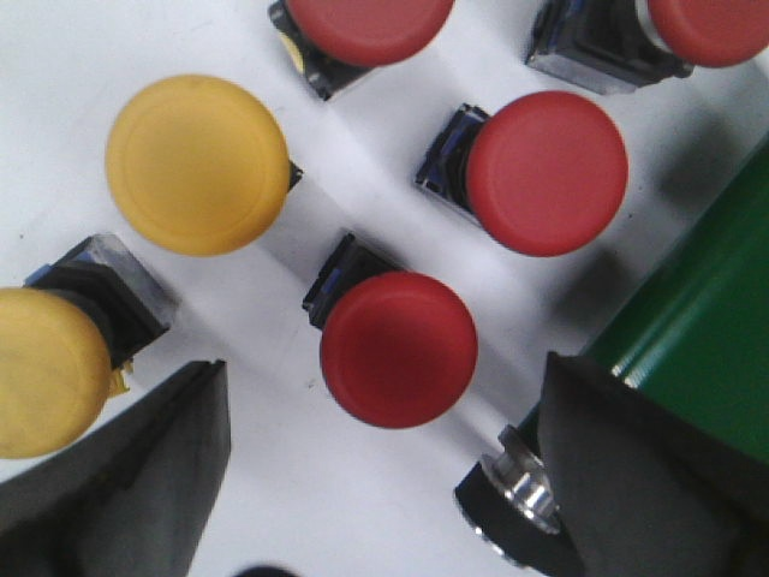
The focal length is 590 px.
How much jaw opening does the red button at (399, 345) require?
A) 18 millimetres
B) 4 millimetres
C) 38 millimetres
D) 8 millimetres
C
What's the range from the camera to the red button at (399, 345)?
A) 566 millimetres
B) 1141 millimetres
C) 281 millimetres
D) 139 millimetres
D
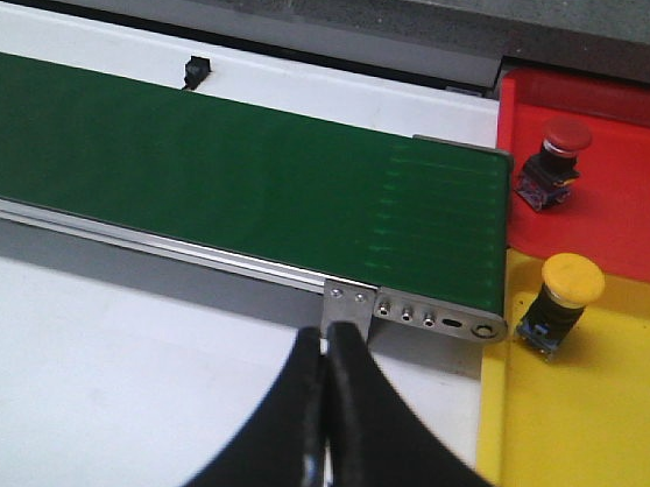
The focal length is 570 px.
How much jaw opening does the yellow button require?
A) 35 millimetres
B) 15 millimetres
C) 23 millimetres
A
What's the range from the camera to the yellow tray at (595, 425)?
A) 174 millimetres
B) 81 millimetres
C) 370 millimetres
C
